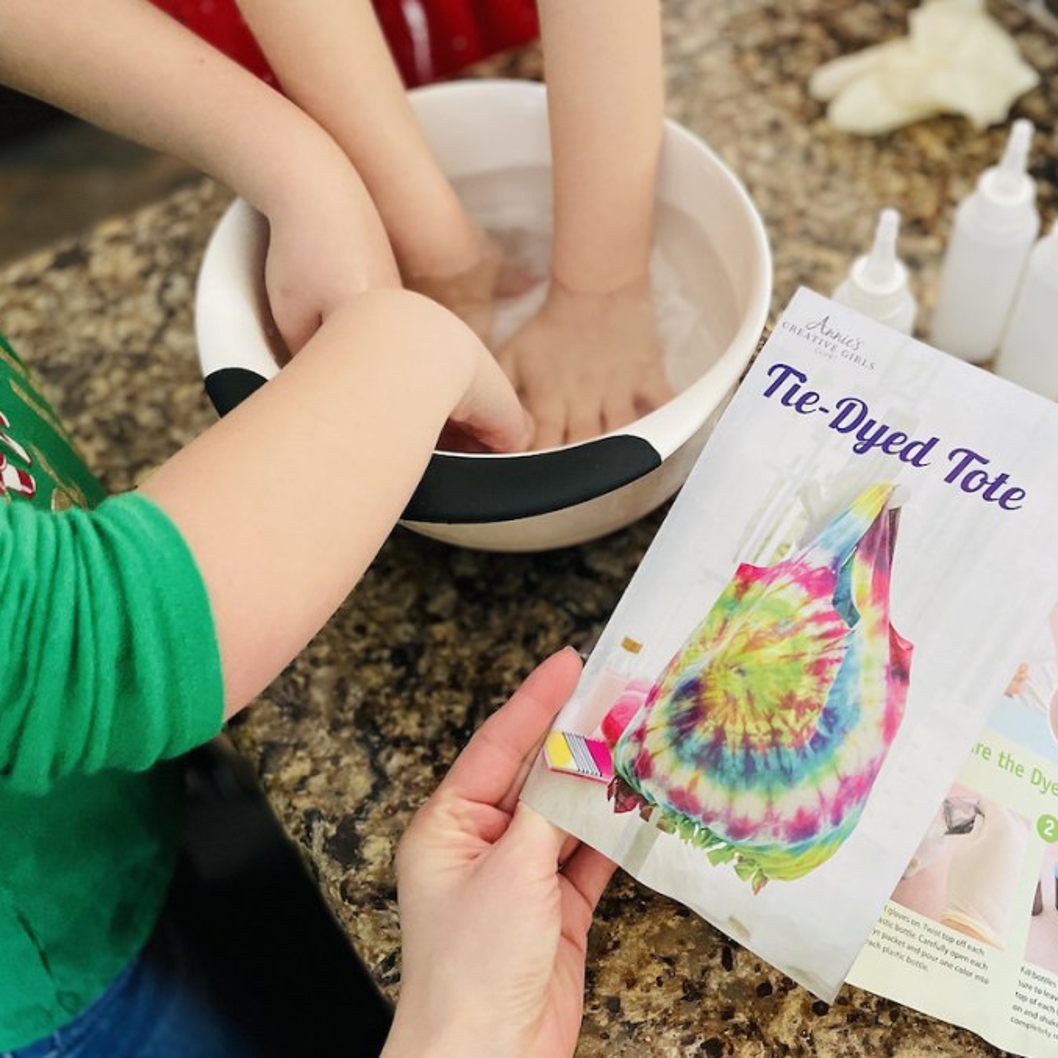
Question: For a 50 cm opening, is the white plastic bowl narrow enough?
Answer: yes

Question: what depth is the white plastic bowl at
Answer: 71.9 cm

